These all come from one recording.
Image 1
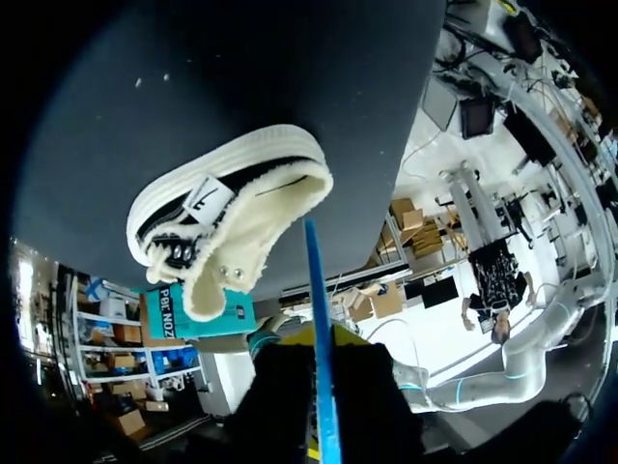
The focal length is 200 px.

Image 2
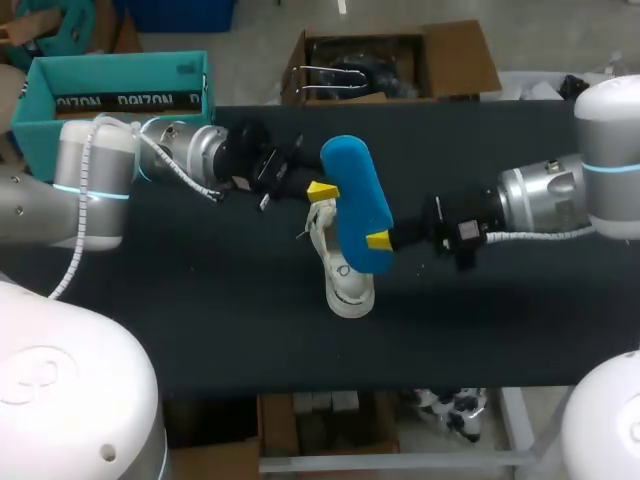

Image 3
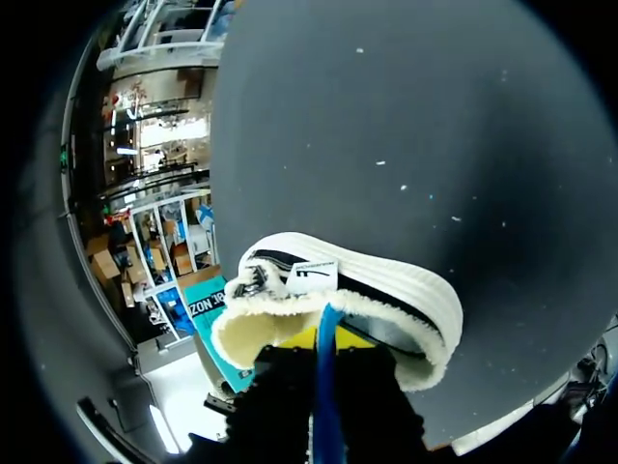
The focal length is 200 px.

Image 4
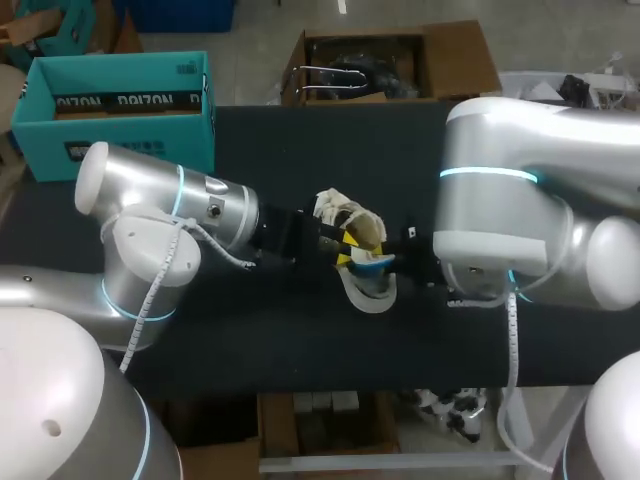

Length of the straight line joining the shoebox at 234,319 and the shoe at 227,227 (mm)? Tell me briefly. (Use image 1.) ~549 mm
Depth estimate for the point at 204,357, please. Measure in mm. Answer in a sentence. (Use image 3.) That's 1603 mm.
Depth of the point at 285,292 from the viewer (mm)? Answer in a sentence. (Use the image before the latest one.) Its depth is about 159 mm.
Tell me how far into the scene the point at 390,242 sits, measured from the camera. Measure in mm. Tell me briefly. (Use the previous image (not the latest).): About 139 mm from the camera.
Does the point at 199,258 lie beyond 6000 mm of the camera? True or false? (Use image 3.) false
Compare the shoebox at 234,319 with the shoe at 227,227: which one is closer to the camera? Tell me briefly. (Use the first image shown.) The shoe, it seems.
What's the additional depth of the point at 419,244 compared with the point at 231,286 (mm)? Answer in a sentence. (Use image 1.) My estimate is 2535 mm.
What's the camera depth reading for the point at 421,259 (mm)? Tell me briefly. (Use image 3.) Close to 124 mm.
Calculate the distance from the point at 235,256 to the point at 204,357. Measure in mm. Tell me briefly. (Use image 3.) About 1906 mm apart.
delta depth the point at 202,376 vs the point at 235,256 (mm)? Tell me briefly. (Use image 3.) Approximately 2131 mm.
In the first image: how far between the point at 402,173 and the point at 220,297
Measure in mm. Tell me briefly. Just about 1667 mm.
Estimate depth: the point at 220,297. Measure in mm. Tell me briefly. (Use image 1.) Looks like 172 mm.
